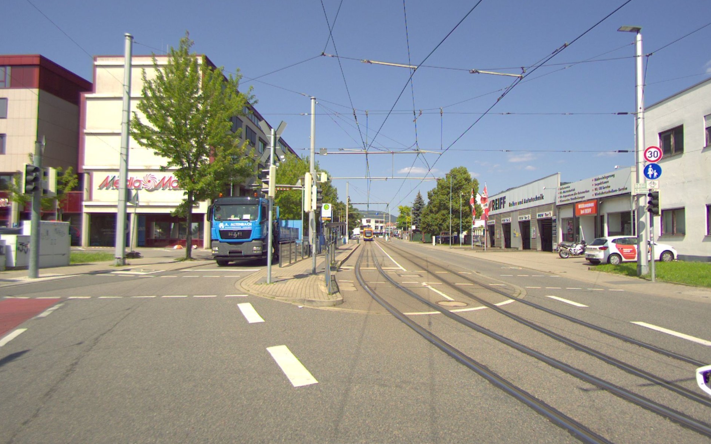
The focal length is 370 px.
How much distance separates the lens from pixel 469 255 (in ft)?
89.2

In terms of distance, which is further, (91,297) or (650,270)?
(650,270)

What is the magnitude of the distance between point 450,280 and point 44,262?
14.5 m

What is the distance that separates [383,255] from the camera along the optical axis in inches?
982

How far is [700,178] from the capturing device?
18106 mm

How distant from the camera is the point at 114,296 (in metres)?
8.28

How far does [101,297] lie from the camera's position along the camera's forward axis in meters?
7.97

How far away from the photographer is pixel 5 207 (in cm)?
3829

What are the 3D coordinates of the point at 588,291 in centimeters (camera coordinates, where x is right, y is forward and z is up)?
(650, 1017, -188)

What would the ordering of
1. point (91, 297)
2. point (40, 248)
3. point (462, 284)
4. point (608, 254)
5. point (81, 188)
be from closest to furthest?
point (91, 297)
point (462, 284)
point (40, 248)
point (608, 254)
point (81, 188)

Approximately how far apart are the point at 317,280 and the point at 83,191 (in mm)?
37311

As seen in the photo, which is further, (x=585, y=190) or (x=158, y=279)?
(x=585, y=190)

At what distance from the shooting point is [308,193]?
13944 millimetres

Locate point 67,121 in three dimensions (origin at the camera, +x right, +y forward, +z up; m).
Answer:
(-31.99, 41.11, 10.76)

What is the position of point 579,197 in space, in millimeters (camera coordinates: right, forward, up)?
(17235, 28088, 1816)

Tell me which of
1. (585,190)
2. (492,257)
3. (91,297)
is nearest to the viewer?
(91,297)

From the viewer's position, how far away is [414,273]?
548 inches

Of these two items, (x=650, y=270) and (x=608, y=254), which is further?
(x=608, y=254)

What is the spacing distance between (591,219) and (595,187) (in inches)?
147

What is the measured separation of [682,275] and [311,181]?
13342 mm

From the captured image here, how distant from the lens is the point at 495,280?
1230cm

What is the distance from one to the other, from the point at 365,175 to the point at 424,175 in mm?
3698

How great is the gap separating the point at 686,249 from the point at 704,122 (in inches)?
241
